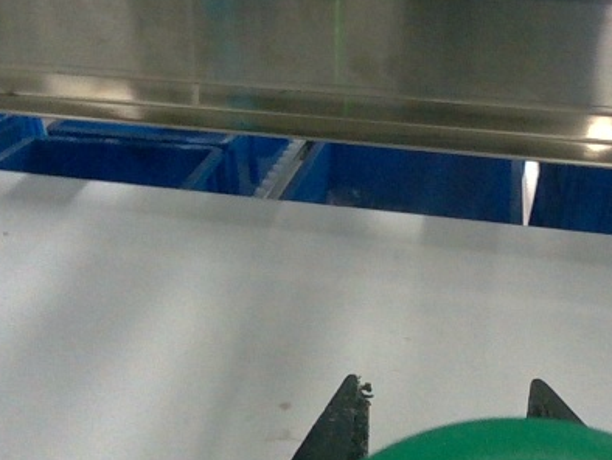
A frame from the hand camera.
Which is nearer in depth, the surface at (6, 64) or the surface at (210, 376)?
surface at (210, 376)
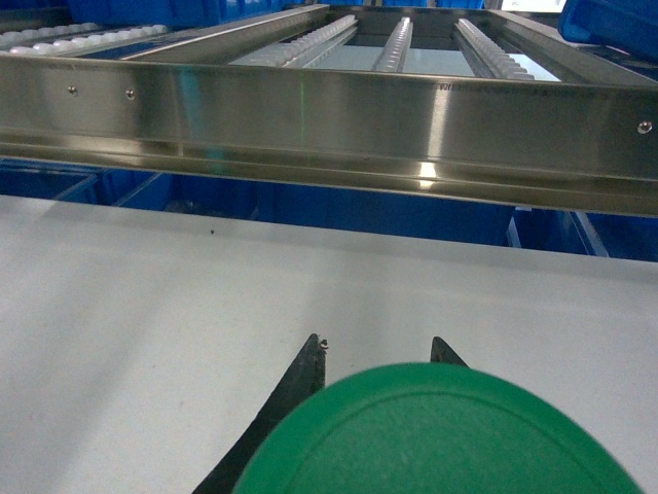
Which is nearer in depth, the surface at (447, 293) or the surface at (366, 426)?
surface at (366, 426)
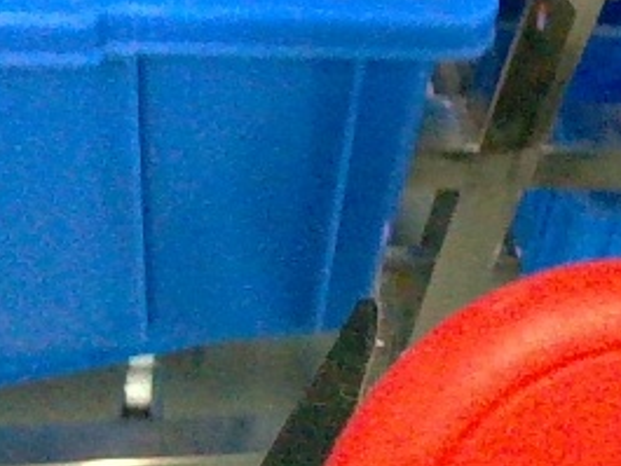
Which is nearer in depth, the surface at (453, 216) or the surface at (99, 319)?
surface at (99, 319)
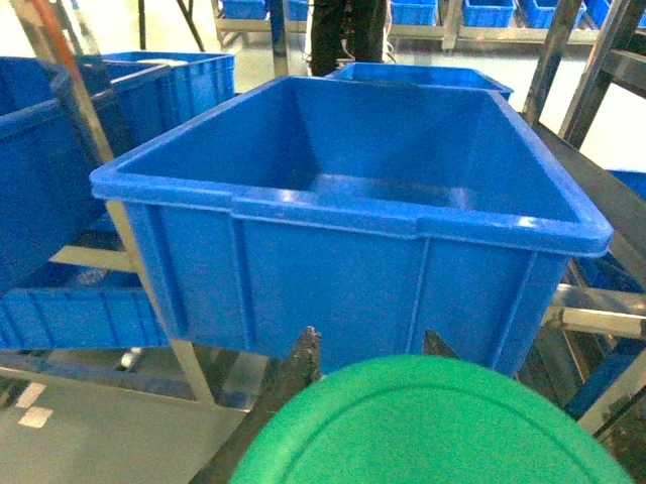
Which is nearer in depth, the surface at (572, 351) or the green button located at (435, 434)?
green button located at (435, 434)
